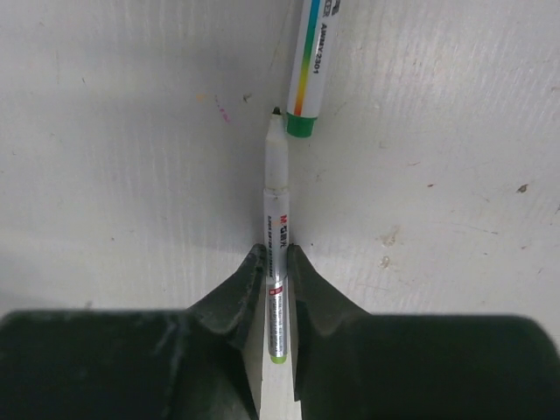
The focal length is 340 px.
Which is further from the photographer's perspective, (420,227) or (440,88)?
(420,227)

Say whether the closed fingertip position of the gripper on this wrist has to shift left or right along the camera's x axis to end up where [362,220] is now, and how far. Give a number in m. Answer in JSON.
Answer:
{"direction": "right", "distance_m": 0.035}

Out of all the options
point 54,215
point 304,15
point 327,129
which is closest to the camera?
point 304,15

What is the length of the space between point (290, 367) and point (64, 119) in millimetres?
164

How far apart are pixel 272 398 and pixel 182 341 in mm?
205

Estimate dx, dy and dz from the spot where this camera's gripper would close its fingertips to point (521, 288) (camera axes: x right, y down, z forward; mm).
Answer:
(112, 17, 6)

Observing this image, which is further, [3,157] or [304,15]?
[3,157]

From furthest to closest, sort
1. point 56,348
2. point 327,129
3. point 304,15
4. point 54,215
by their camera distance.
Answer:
point 54,215
point 327,129
point 304,15
point 56,348

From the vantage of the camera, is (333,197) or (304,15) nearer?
(304,15)

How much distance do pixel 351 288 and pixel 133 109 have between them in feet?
0.391

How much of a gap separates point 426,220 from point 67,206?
0.495ft

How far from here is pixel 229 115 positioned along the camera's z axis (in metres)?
0.121

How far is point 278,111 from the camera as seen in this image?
0.388 ft

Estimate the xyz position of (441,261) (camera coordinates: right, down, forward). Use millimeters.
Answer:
(71, 22, 150)

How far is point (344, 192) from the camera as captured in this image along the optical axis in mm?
135

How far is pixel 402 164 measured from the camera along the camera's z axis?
128mm

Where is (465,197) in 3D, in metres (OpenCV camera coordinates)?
(0.072, -0.006, 0.133)

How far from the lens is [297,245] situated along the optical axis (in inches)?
5.70

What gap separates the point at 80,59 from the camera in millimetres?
113

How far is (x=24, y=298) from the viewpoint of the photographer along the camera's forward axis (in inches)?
6.89

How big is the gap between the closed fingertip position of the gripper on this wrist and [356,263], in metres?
0.036

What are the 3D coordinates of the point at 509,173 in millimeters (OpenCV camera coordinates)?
(86, -15, 127)

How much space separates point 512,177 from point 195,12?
0.415ft

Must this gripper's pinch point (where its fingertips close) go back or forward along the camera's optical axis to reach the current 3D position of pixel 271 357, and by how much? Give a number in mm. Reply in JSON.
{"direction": "forward", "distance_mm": 27}

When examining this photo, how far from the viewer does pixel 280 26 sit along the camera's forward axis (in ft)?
0.347

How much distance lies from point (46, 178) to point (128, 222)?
0.117 ft

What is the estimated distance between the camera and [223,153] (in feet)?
0.422
